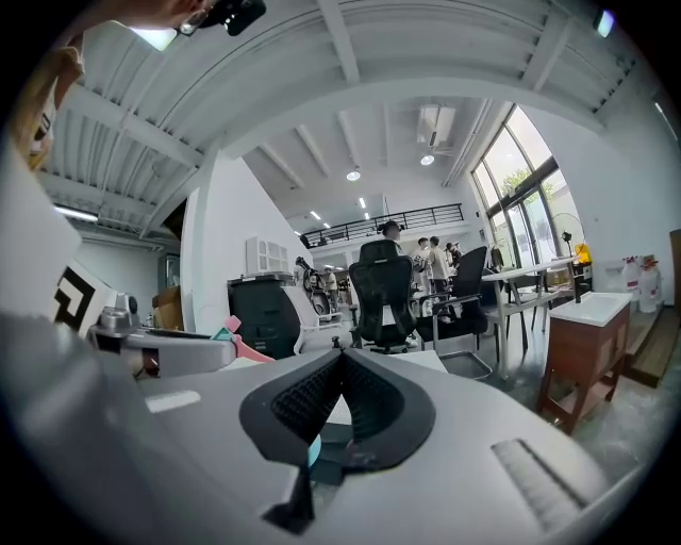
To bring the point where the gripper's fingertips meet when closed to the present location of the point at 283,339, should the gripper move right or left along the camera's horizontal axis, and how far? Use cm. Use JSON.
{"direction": "left", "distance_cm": 47.3}

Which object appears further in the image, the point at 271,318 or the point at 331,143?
the point at 331,143

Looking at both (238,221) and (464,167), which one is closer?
(238,221)

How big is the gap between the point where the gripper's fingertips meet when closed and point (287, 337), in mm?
1299

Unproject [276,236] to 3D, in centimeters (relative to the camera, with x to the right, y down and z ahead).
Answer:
(-153.4, -78.3, 354.2)

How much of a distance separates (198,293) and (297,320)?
34.19 inches

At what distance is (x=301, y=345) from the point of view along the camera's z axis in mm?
1093

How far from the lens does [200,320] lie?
1.008 meters

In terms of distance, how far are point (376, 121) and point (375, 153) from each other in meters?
1.425

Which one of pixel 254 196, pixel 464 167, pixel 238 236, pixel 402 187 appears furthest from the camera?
pixel 402 187

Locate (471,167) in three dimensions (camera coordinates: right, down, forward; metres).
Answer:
(4.177, -3.315, 3.805)

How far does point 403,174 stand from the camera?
554.2 centimetres

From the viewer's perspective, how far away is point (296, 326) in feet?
4.399

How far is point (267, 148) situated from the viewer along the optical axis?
428.3 centimetres

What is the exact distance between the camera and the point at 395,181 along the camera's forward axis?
5.641 metres

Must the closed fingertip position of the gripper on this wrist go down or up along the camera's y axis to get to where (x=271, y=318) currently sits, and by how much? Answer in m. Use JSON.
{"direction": "down", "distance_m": 0.348}

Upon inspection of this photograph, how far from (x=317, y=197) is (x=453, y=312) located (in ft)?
20.874

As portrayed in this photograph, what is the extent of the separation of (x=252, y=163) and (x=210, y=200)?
17.397 ft

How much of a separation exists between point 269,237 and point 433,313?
333.4cm

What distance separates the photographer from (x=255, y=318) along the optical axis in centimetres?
123.5

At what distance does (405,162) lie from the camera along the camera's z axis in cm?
541.8

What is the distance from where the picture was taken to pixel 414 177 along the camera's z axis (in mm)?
5463

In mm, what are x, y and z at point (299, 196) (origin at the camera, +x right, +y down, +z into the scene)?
(-1800, -3135, 6327)

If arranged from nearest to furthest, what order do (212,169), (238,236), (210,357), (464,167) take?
1. (210,357)
2. (212,169)
3. (238,236)
4. (464,167)

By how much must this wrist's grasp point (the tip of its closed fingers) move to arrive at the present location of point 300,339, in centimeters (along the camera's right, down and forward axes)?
(-29.4, 44.4, 98.6)

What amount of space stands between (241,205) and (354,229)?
4528 mm

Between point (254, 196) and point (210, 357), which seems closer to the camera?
point (210, 357)
